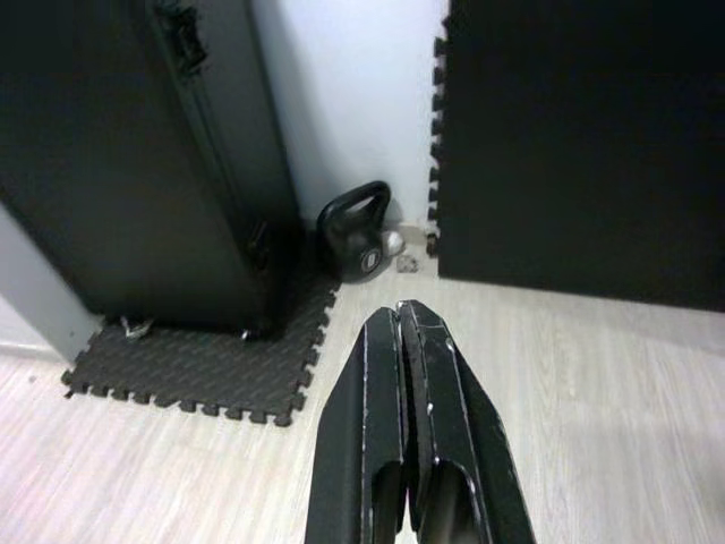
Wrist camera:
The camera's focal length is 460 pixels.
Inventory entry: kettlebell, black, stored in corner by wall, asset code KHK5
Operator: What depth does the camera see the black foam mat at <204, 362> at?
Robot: 1.051m.
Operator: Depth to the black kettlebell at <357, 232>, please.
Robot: 1.112m.
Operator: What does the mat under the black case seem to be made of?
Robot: It seems to be made of dark foam or rubber.
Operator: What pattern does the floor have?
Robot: Pale wood grain
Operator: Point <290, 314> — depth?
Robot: 1.131m.
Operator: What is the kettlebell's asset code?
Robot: The kettlebell's asset code is KHK5.
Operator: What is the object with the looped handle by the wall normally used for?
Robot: It is normally used for strength training and exercise.
